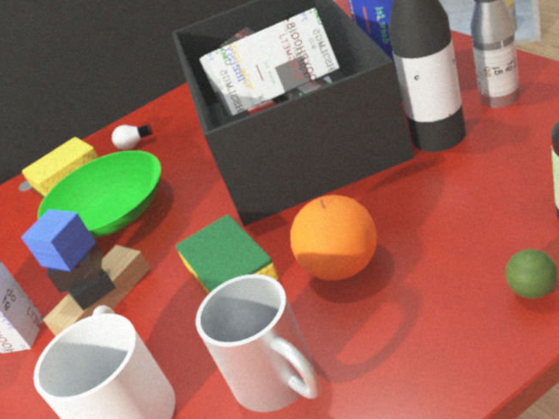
Camera-to-cube @ (59, 240) range?
Answer:
The depth is 62.6 centimetres.
Work out how far the ball @ (531, 273) is from the camera's viewpoint.
Answer:
Its depth is about 52.2 centimetres.
If I'm looking through this camera, how far away is pixel (138, 195)?
Answer:
83.9 centimetres from the camera.
How far is the mug @ (93, 365) from where the picture was taken?
Answer:
Its depth is about 58.8 centimetres.
Find the difference in distance from the camera, pixel (344, 2) versus pixel (355, 244).
Answer:
Approximately 53.6 centimetres.
Estimate, in the real 3D scene, the distance from the mug @ (93, 365) to pixel (68, 380).
Answer:
About 2.5 centimetres apart.
